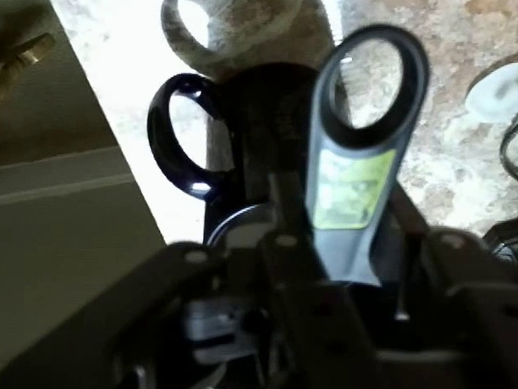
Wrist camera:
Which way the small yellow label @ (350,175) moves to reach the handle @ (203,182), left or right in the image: left.
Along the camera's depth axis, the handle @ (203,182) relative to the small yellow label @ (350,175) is farther.
